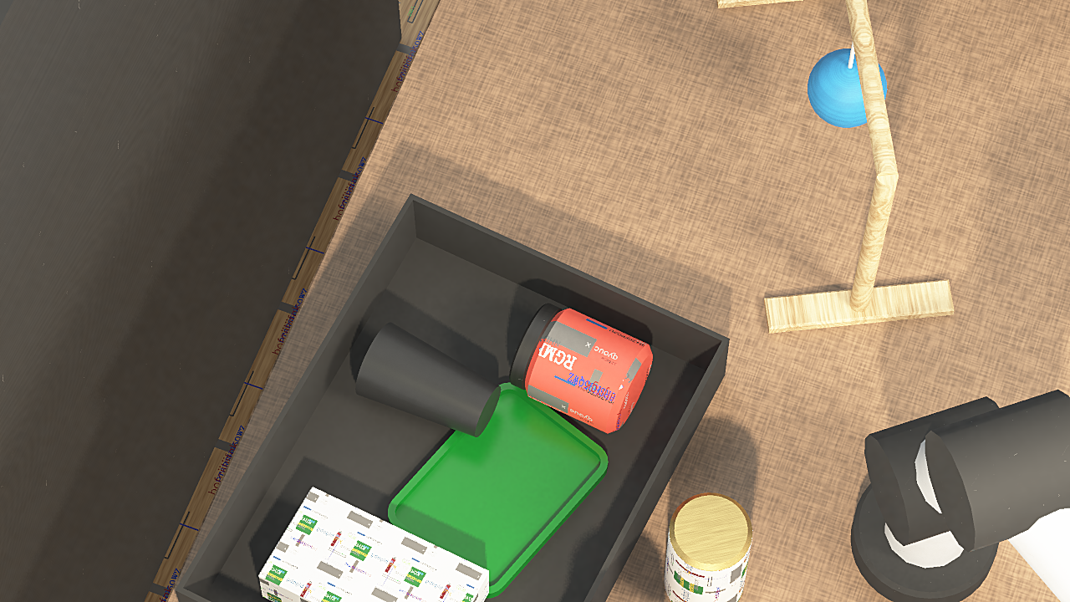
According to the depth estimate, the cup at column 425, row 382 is 8 ft from the camera.
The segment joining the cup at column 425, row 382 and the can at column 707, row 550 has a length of 1 ft.
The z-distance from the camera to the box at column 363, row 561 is 8 ft.
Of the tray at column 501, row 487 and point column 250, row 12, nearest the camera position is the tray at column 501, row 487.
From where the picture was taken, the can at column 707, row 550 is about 8 ft away.
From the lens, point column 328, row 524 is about 8 ft away.
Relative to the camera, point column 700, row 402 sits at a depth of 8 ft.
